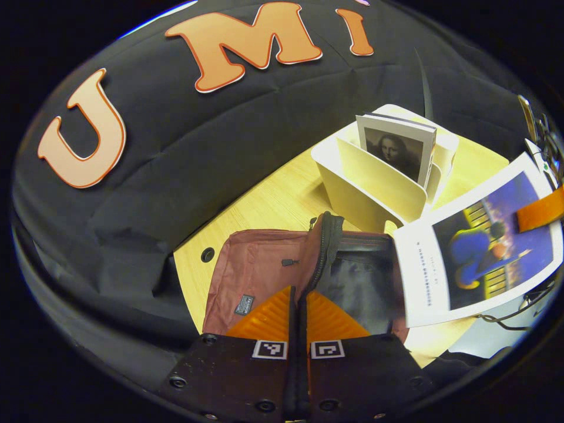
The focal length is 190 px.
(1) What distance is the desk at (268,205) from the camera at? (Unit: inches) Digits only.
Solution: 22.6
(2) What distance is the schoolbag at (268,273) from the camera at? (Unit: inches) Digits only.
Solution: 14.2
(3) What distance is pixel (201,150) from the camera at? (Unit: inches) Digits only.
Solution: 16.3
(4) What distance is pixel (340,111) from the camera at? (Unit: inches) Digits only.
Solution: 20.3
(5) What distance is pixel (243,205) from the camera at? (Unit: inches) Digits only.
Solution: 24.1
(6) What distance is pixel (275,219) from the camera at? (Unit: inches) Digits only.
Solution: 21.0
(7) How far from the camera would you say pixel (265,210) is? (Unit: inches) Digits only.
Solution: 22.4
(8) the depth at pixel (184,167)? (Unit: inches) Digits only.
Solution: 16.5
